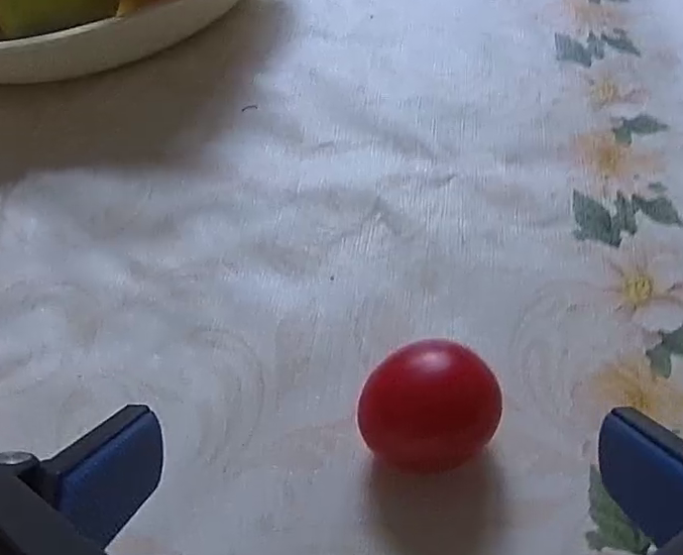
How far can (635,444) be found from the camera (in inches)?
4.56

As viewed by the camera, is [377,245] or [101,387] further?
[377,245]

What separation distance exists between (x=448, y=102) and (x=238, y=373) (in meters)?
0.13

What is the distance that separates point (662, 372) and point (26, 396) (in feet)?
0.55

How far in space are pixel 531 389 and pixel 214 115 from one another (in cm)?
14.9

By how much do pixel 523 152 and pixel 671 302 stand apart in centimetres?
7.4

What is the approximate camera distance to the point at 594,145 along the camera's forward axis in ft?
0.80

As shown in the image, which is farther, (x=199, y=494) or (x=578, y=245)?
(x=578, y=245)

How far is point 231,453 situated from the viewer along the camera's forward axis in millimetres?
177

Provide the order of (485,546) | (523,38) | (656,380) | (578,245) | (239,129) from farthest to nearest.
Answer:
(523,38) > (239,129) > (578,245) > (656,380) > (485,546)

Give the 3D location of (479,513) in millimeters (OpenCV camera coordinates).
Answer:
(31, 54, 163)

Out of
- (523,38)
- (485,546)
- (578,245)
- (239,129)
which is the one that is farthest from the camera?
(523,38)

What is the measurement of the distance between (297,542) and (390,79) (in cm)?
17.4

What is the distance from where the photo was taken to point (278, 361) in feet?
0.64

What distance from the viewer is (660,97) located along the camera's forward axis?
256 mm

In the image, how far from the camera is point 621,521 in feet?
0.52

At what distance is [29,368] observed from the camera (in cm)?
19.5

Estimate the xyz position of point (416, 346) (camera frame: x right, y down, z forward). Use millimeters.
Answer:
(17, 16, 170)

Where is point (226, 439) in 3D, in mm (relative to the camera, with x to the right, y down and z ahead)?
(-28, 40, 180)

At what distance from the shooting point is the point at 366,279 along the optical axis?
21.1 centimetres

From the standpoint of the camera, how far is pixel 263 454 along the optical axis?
17.7cm

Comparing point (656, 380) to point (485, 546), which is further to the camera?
point (656, 380)
